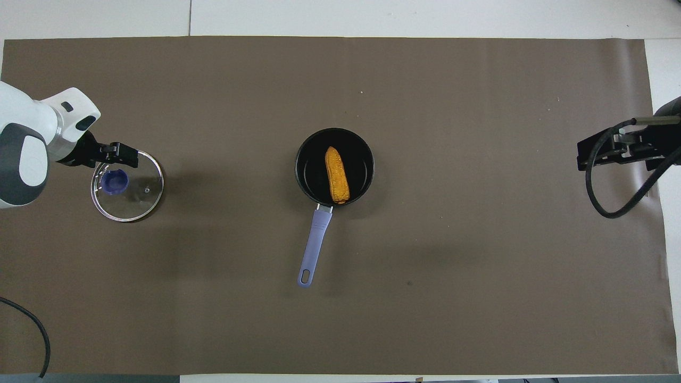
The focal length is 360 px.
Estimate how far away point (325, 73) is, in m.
0.89
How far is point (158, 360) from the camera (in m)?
0.81
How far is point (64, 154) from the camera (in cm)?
59.2
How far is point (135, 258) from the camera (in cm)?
83.8
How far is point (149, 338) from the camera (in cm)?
81.2
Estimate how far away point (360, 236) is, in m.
0.84
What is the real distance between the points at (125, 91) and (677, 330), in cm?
139.0
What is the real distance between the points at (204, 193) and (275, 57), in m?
0.37
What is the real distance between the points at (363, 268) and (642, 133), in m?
0.58
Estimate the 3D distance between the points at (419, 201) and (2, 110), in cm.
74.1
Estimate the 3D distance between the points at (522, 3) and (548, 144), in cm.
36.3
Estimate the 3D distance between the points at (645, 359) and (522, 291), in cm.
30.1
